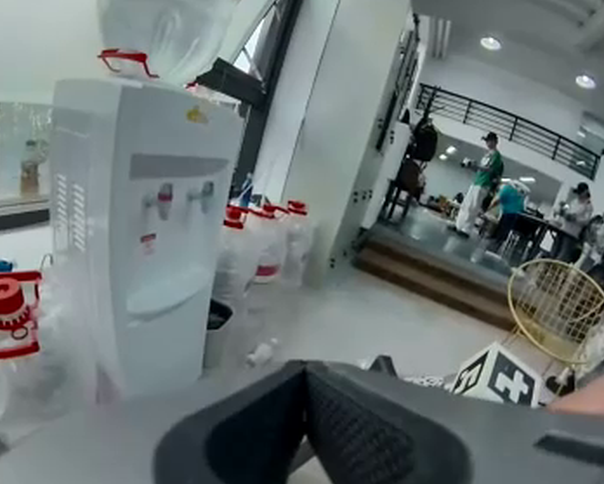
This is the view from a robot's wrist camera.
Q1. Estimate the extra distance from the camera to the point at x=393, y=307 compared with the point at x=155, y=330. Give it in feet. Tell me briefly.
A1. It's 3.9 ft farther away.

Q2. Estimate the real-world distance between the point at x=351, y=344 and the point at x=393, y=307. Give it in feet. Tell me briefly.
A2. Looks like 1.9 ft.

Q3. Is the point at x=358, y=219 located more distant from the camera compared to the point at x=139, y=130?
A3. yep

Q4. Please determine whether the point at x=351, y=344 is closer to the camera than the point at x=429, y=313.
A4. yep

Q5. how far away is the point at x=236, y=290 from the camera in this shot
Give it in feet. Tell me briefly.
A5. Roughly 3.4 ft.

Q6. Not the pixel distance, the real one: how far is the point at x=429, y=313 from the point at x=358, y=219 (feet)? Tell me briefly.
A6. It comes to 2.9 ft.

